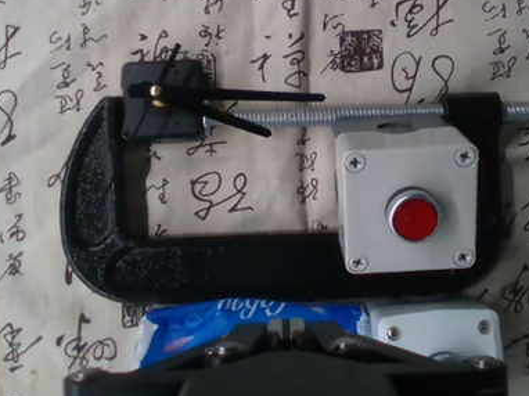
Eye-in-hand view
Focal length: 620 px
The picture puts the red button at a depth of 314 millimetres.
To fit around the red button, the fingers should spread 23 millimetres.
